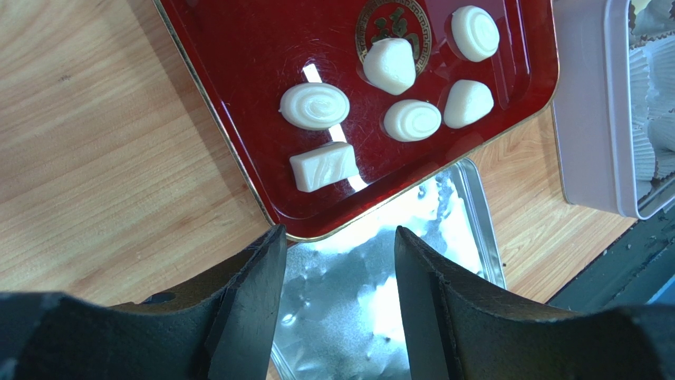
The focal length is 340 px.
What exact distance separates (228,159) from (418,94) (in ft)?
0.421

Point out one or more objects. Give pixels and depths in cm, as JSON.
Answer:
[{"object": "silver lid", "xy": [379, 292], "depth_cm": 24.7}, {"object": "red tray", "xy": [238, 64], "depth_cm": 17.8}]

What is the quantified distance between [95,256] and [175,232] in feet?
0.125

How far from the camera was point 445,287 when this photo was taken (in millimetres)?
83

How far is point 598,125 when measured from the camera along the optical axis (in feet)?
0.849

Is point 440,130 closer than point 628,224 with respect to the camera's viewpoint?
Yes

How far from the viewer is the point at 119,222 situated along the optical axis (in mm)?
171

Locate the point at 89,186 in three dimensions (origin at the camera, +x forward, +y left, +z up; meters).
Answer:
(0.163, 0.121, 0.004)

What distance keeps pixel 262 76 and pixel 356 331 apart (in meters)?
0.181

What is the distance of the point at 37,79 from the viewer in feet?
0.484

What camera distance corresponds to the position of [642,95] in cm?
28.1

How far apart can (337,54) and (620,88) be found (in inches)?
7.83

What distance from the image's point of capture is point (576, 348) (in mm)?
40

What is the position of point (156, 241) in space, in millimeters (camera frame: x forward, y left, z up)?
(180, 98, -25)

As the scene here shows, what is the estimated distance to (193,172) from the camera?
18.1cm

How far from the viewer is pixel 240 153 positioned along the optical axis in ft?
0.579

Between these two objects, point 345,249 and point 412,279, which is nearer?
point 412,279
